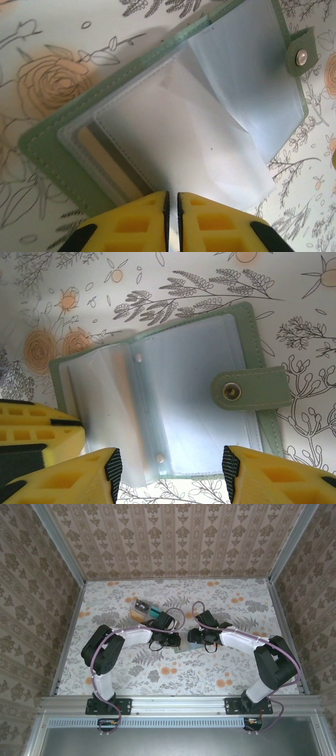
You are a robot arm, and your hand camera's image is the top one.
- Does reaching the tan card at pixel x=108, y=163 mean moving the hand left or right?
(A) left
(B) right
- (A)
